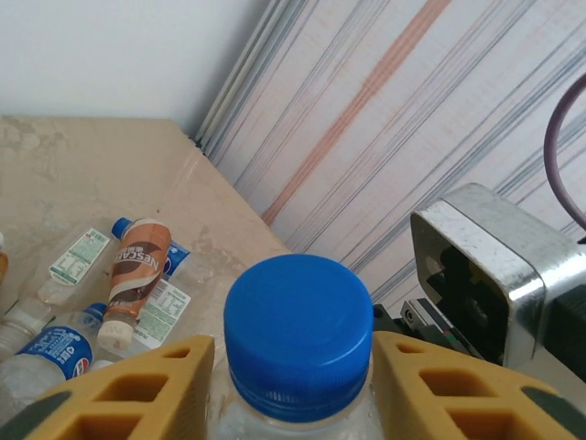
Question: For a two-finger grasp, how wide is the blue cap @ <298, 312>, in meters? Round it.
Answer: 0.03 meters

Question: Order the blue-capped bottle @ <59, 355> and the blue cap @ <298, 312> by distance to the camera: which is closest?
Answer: the blue cap

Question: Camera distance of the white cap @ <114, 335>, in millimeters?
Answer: 353 millimeters

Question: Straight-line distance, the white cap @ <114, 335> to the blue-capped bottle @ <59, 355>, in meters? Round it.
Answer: 0.05 meters

